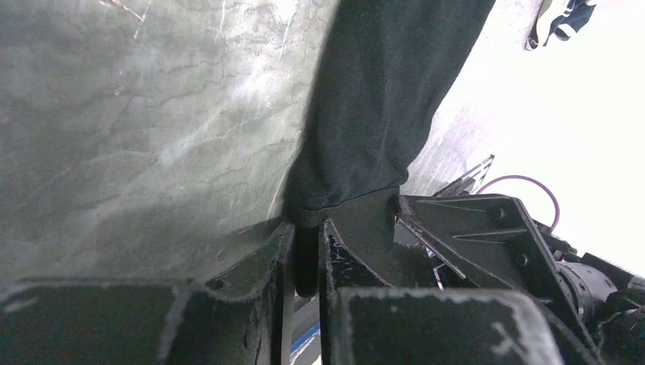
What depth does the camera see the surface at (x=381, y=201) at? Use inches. 7.6
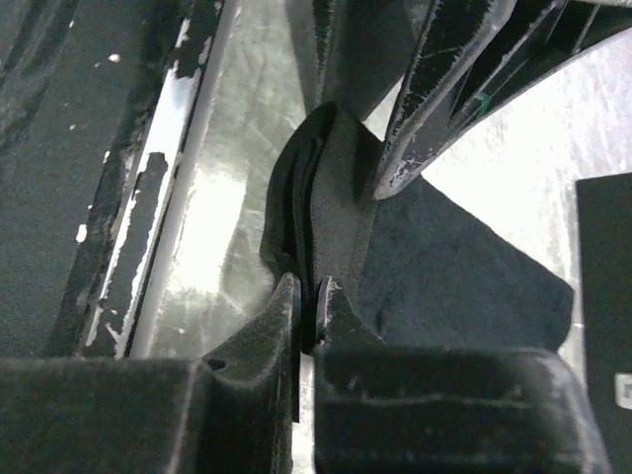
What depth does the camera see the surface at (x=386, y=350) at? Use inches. 1.4
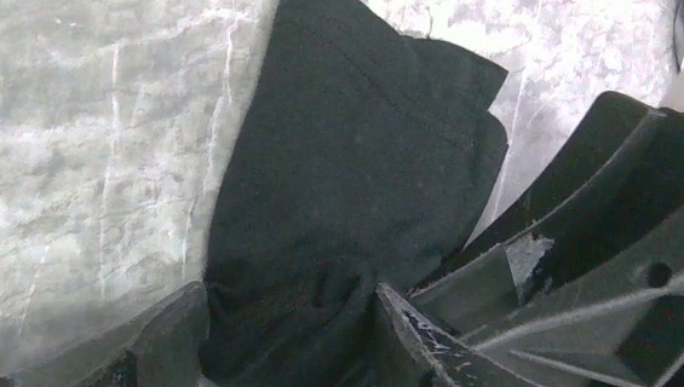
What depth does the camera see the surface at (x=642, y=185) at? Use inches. 7.4
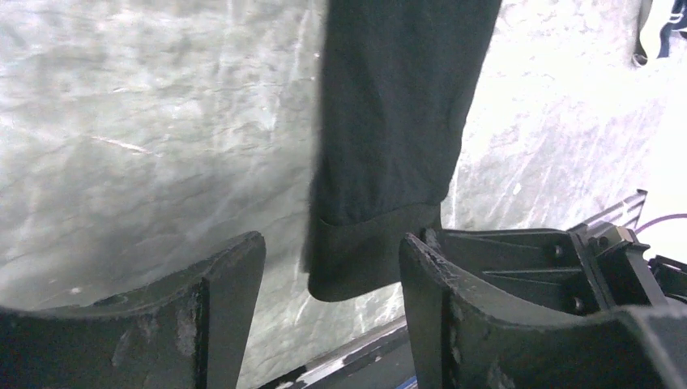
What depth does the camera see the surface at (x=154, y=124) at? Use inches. 4.5
